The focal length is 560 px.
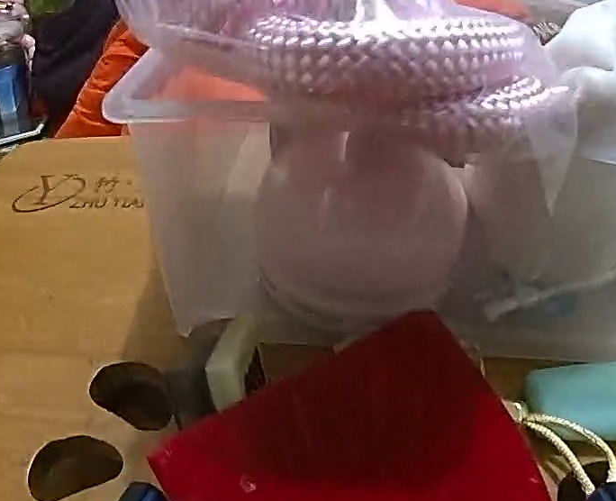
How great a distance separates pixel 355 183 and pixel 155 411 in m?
0.074

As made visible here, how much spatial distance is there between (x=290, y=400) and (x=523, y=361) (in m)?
0.074

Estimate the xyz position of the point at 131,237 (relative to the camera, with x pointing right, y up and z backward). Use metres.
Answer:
(-0.060, 0.006, -0.180)

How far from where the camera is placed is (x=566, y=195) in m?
0.106

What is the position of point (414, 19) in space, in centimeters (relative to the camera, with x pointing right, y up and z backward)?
(1.4, 3.3, -7.3)

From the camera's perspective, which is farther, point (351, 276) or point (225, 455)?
point (351, 276)

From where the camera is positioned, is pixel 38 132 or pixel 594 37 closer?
pixel 594 37

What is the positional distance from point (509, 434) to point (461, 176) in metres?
0.054

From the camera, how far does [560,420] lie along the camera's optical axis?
119 millimetres

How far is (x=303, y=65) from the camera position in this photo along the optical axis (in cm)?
7.2

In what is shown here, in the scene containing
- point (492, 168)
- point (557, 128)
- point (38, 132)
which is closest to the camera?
point (557, 128)

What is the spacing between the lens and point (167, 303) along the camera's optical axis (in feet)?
0.517

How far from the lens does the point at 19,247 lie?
6.98 inches

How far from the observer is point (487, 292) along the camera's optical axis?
129mm

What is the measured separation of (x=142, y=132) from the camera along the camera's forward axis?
0.340 ft

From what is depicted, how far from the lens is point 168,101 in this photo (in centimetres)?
10.2

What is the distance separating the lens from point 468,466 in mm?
100

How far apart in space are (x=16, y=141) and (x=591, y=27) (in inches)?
35.54

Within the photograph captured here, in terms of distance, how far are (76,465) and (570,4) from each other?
0.249m

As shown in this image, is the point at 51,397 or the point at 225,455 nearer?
the point at 225,455

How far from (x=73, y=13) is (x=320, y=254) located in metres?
0.882

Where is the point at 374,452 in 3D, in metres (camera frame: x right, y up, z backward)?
(0.012, -0.039, -0.101)

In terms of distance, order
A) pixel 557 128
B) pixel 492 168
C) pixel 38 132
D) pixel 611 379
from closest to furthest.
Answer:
1. pixel 557 128
2. pixel 492 168
3. pixel 611 379
4. pixel 38 132
